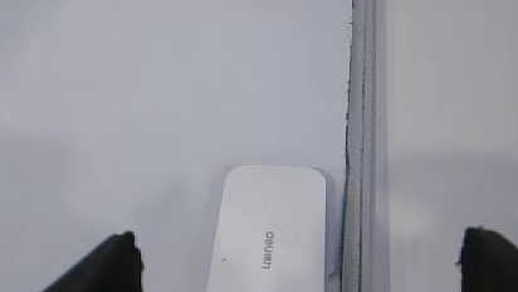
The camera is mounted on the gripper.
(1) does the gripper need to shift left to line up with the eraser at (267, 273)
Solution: Yes
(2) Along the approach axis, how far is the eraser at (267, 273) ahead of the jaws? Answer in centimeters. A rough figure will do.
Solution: Roughly 19 cm
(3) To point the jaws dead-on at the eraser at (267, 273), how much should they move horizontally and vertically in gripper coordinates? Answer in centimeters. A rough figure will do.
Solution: Left: 1 cm and down: 14 cm
